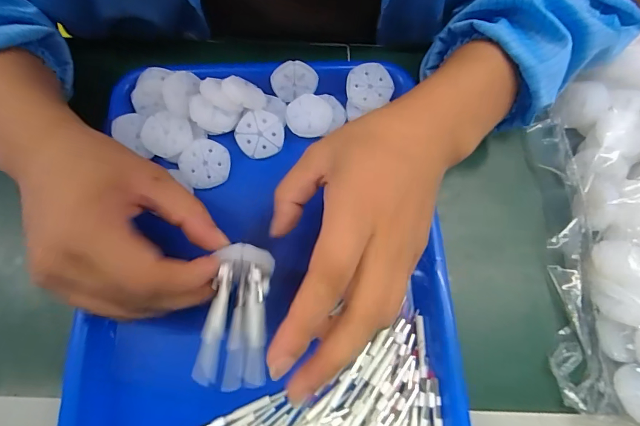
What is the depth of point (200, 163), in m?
0.316
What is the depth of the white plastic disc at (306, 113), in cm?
32.8
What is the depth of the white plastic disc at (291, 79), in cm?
33.3
